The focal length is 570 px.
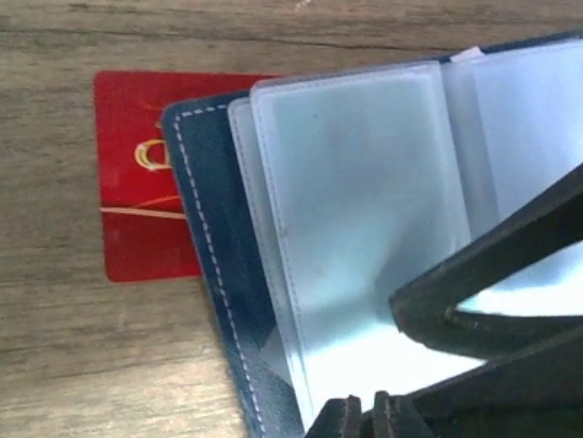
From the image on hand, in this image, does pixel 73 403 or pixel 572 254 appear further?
pixel 572 254

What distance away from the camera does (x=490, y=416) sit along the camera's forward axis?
8.1 centimetres

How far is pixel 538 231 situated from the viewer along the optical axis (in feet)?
0.406

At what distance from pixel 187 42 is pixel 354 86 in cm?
4.6

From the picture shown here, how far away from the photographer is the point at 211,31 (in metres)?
0.157

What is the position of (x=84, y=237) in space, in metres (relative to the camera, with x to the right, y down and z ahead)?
(-0.051, 0.005, 0.150)

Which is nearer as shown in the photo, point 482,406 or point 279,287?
point 482,406

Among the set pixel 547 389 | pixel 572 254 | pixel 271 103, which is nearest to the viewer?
pixel 547 389

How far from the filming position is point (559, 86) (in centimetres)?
16.8

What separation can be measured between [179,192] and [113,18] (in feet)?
0.153

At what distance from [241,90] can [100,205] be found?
0.047 metres

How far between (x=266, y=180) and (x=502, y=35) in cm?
9.7

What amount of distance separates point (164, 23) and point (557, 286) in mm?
138

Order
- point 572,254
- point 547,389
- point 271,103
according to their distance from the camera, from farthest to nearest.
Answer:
1. point 572,254
2. point 271,103
3. point 547,389

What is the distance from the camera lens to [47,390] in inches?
5.87

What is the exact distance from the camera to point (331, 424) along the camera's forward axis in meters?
0.080

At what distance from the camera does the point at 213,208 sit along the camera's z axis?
5.98 inches

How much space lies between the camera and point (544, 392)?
75 mm

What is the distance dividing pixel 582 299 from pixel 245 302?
0.107 meters

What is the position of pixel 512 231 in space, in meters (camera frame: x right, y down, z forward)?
(0.051, 0.003, 0.126)

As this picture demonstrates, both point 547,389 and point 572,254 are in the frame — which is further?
point 572,254

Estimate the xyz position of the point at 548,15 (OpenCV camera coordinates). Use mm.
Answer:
(87, -70, 184)

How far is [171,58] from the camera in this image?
15.4 centimetres
